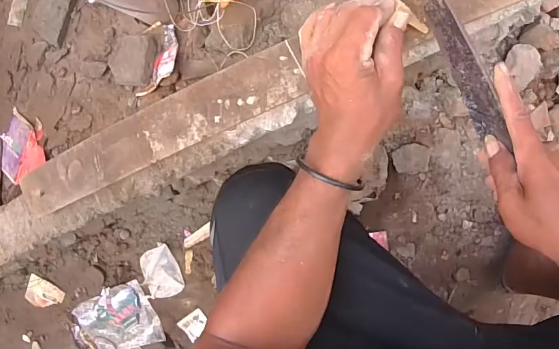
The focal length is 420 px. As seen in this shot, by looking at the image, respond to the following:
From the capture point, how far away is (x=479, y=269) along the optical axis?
73.6 centimetres

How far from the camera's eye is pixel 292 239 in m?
0.361

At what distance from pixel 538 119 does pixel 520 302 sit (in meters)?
0.376

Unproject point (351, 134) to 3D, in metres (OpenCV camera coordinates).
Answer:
(0.058, -0.032, 0.331)

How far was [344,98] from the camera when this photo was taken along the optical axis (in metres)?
0.319

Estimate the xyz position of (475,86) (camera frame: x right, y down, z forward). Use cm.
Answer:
(17.0, -7.3, 33.0)

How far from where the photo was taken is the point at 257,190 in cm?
45.1

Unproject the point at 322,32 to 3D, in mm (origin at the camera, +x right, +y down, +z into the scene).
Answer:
(35, -118, 335)

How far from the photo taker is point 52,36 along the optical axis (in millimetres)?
611

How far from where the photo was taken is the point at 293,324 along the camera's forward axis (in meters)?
0.367

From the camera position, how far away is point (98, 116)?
2.094 ft

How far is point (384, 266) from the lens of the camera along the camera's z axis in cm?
43.7

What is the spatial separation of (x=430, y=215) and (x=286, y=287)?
46.0 cm

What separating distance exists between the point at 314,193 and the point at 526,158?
0.578ft

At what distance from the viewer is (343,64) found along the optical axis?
0.998 feet
